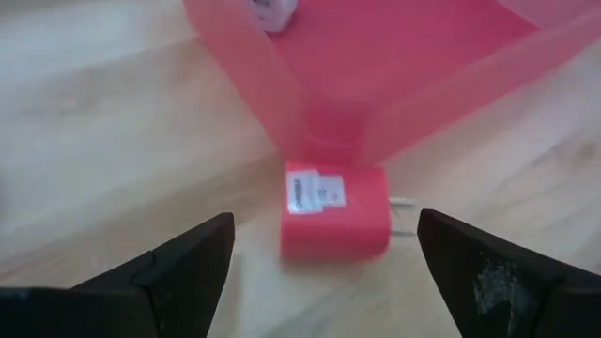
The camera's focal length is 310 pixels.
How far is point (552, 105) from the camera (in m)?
0.194
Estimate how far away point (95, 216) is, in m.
0.131
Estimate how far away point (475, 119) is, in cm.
18.1
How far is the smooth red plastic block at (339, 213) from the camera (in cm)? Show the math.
Real span ≈ 3.6 cm
Edges: (283, 209), (390, 217)
Span in the image = √((390 − 283)² + (217 − 209)²) = 107 px
Distance = focal length × real span / span in the image = 310 × 3.6 / 107 = 10.4 cm
